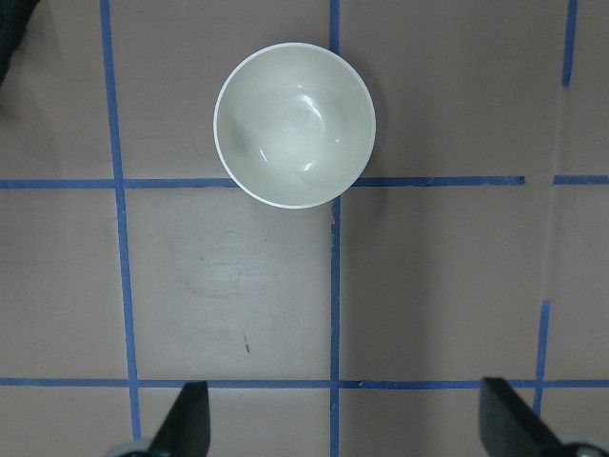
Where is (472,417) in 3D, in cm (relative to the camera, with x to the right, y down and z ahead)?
(19.8, 22.4, 52.7)

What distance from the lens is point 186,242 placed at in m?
0.50

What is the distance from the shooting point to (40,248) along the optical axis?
50.2 cm

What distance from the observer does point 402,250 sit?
1.626 ft

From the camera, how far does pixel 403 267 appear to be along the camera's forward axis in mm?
499

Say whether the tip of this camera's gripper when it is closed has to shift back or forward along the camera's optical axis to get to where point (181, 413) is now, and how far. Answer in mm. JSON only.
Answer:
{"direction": "back", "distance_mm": 37}

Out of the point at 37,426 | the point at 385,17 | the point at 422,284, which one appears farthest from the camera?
the point at 37,426

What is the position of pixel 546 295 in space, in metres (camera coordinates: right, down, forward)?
(0.272, 0.074, 0.501)

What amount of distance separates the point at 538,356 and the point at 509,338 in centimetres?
4.1

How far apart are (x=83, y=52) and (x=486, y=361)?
0.56 metres

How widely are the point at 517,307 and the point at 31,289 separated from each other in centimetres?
55.9

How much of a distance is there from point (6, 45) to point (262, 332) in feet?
1.34

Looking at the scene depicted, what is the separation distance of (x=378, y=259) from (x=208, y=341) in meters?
0.22

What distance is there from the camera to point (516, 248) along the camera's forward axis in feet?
1.61

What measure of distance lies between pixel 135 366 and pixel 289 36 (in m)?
0.41

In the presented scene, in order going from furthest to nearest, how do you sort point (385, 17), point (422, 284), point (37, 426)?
point (37, 426)
point (422, 284)
point (385, 17)

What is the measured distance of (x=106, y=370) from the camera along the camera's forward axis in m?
0.53

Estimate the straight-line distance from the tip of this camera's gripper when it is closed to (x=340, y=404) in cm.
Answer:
39.8

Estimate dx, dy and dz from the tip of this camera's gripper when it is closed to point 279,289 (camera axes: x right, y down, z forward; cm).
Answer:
(-4.4, 1.1, 34.6)

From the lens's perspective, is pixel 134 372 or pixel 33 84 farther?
pixel 134 372

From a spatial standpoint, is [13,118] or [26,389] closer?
[13,118]

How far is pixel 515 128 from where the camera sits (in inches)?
18.52

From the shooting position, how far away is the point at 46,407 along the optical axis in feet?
1.75

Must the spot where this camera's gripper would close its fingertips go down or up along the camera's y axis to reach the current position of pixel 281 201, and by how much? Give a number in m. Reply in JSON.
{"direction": "up", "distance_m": 0.086}

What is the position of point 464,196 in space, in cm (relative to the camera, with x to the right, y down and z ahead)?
(17.3, -3.7, 48.4)

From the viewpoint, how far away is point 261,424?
0.53 m
